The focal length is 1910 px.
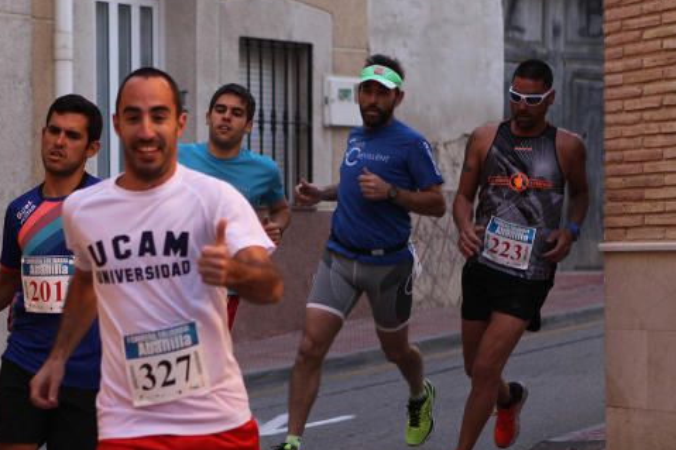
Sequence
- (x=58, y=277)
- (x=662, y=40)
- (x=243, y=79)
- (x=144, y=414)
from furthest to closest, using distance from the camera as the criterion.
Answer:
(x=243, y=79) → (x=662, y=40) → (x=58, y=277) → (x=144, y=414)

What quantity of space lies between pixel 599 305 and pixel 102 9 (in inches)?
214

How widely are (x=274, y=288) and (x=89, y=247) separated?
1.88ft

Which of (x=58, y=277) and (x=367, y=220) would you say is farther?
(x=367, y=220)

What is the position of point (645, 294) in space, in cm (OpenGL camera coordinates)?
(146, -33, -922)

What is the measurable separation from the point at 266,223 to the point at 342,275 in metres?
0.56

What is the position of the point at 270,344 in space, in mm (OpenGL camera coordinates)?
(-577, -1023, -16244)

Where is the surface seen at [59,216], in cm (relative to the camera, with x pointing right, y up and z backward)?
(-99, 3, -678)

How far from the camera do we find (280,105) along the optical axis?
17391 mm

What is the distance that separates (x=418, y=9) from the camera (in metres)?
18.5

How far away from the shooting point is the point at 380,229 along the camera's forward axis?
9.66 m

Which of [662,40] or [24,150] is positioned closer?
[662,40]

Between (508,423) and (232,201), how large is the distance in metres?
4.91

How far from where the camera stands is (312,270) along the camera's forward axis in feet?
56.4

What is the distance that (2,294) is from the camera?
6.92 meters

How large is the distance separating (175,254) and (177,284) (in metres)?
0.08

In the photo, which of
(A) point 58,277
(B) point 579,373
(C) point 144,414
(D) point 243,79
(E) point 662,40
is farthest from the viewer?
(D) point 243,79

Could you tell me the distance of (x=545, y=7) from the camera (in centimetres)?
2064

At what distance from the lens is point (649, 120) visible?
30.3 feet

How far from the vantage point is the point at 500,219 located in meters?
9.09

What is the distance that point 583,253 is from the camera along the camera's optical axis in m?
21.4

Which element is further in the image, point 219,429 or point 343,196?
point 343,196

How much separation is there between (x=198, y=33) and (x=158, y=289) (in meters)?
11.2
